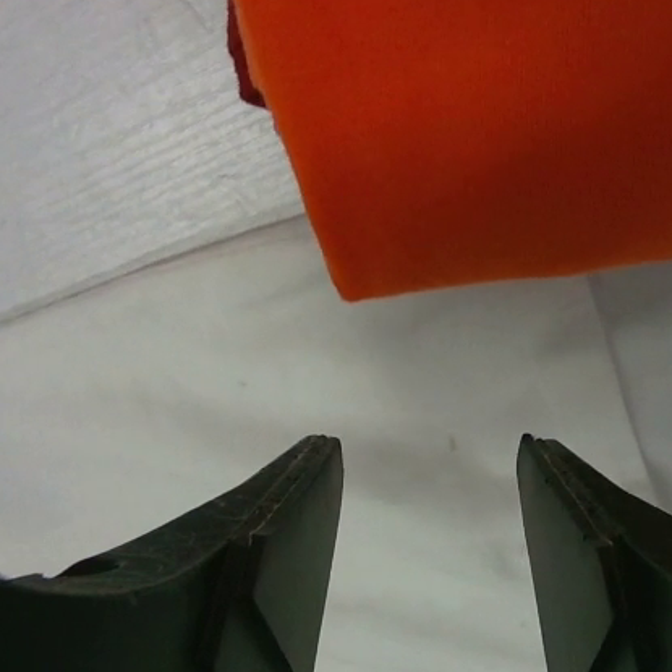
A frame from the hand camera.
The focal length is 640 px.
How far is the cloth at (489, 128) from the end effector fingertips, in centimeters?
roughly 8 centimeters

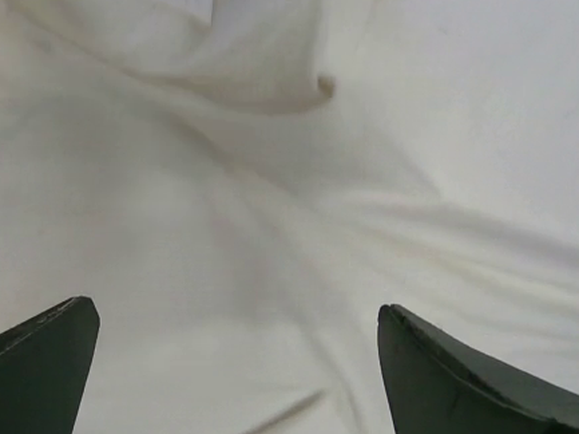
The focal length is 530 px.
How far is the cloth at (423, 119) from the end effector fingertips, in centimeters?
roughly 12 centimeters

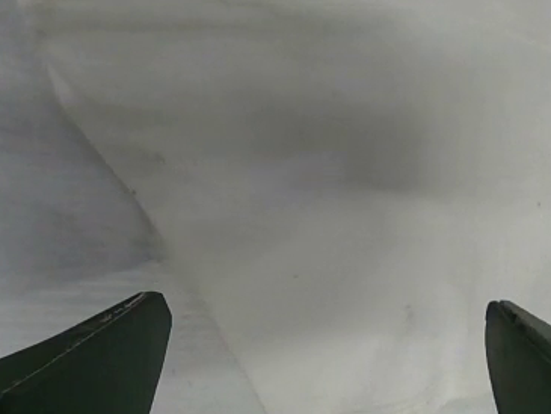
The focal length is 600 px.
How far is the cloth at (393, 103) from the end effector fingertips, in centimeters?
roughly 6 centimeters

